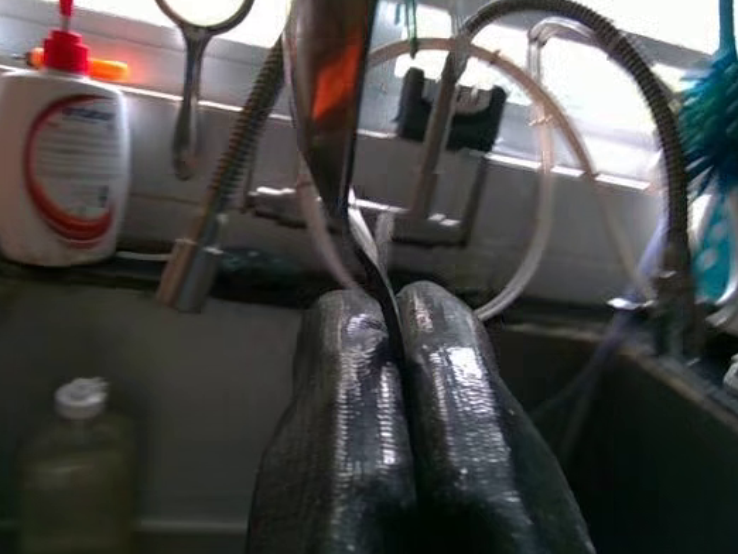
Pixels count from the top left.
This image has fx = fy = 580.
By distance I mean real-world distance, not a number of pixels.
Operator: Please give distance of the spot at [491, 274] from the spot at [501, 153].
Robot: About 4.4 in.
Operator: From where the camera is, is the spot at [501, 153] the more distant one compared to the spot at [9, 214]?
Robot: Yes.
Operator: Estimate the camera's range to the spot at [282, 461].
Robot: 2.4 in, roughly.
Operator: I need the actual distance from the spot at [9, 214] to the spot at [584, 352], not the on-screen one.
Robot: Roughly 19.0 in.
